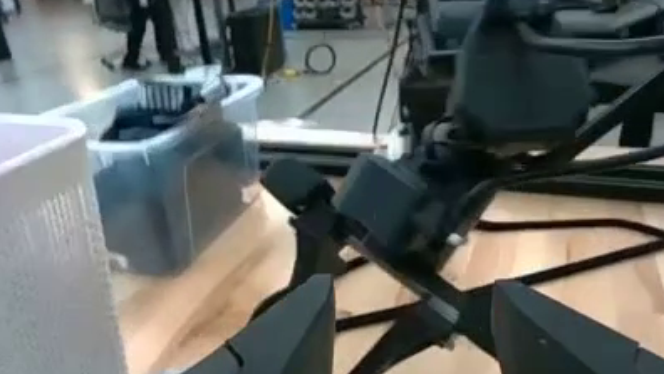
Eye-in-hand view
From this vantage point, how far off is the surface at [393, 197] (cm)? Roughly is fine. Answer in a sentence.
The distance from the camera to the surface at [393, 197] is 30 cm.
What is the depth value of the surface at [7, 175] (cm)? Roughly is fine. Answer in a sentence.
The distance from the camera to the surface at [7, 175] is 26 cm.
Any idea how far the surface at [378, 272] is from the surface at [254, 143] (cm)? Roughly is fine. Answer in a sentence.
The direct distance between the surface at [378, 272] and the surface at [254, 143] works out to 24 cm.
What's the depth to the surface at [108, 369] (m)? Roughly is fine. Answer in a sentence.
The surface at [108, 369] appears at a camera distance of 0.36 m.
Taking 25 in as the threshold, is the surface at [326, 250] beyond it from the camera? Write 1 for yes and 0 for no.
0
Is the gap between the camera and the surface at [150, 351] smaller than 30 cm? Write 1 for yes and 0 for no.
0
